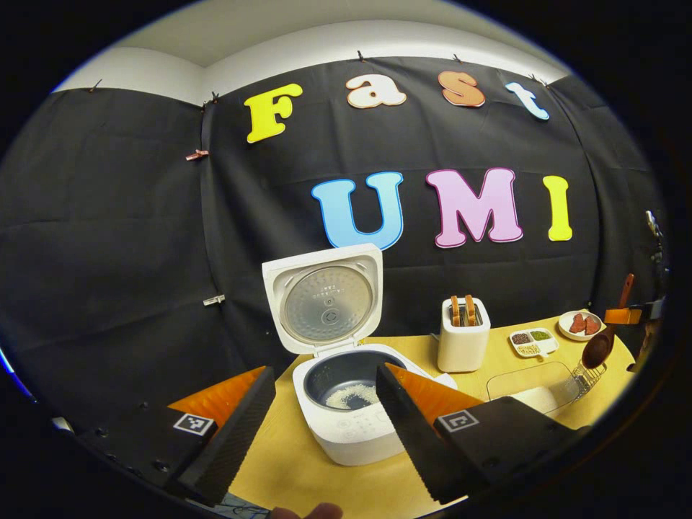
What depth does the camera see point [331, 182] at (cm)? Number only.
80.5

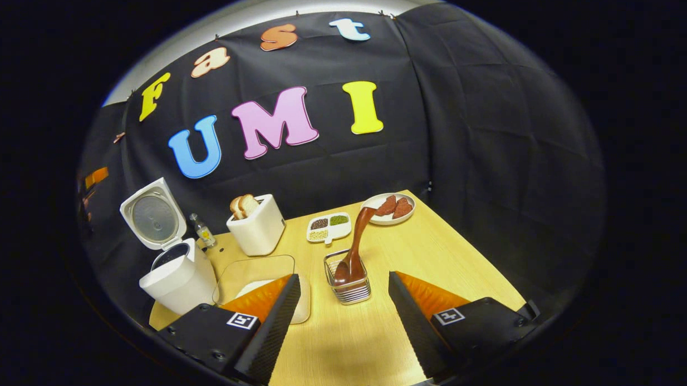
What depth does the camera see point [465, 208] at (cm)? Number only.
73.2

